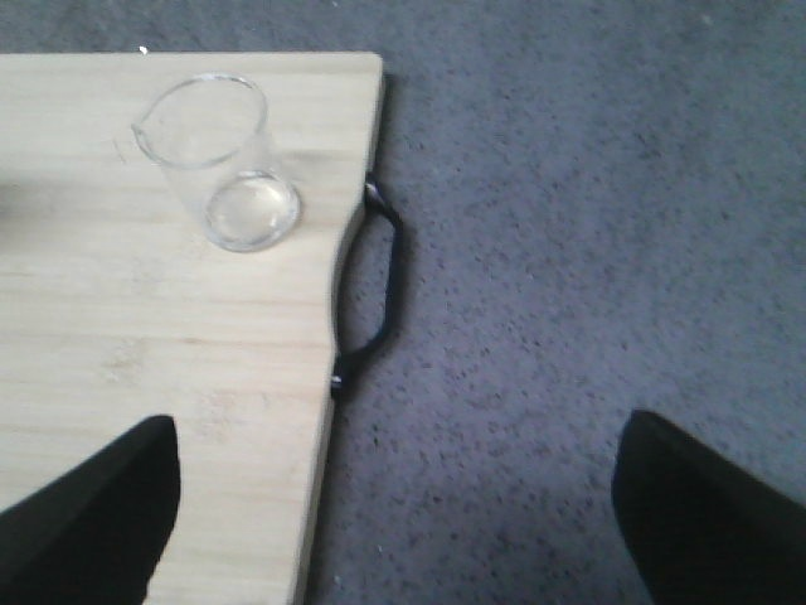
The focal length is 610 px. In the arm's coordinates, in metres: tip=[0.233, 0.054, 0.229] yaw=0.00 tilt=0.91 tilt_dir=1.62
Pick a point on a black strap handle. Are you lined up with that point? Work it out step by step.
Black strap handle: pixel (348, 364)
Going straight down, the gripper lands at: (433, 552)
Gap right in the image ≈ -0.030 m
Gap up in the image ≈ 0.068 m
Image right, in the arm's axes = (cos(yaw), sin(yaw)) = (cos(0.00), sin(0.00)) = (1.000, 0.000)
Image up, in the arm's axes = (-sin(yaw), cos(yaw)) = (0.000, 1.000)
Move = gap right × image right + gap up × image up = -0.030 × (1.000, 0.000) + 0.068 × (0.000, 1.000) = (-0.030, 0.068) m
Target = tip + move = (0.233, 0.054) + (-0.030, 0.068) = (0.203, 0.122) m
Length of the move = √((-0.030)² + 0.068²) = 0.074 m
Lined up (within 0.02 m)? 0.074 ≥ 0.02, so no
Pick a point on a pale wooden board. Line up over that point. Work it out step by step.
Pale wooden board: pixel (132, 320)
Going straight down, the gripper lands at: (433, 552)
Gap right in the image ≈ -0.119 m
Gap up in the image ≈ 0.091 m
Image right, in the arm's axes = (cos(yaw), sin(yaw)) = (cos(0.00), sin(0.00)) = (1.000, 0.000)
Image up, in the arm's axes = (-sin(yaw), cos(yaw)) = (0.000, 1.000)
Move = gap right × image right + gap up × image up = -0.119 × (1.000, 0.000) + 0.091 × (0.000, 1.000) = (-0.119, 0.091) m
Target = tip + move = (0.233, 0.054) + (-0.119, 0.091) = (0.114, 0.145) m
Length of the move = √((-0.119)² + 0.091²) = 0.150 m
Lined up before the move (within 0.02 m)? 0.150 ≥ 0.02, so no
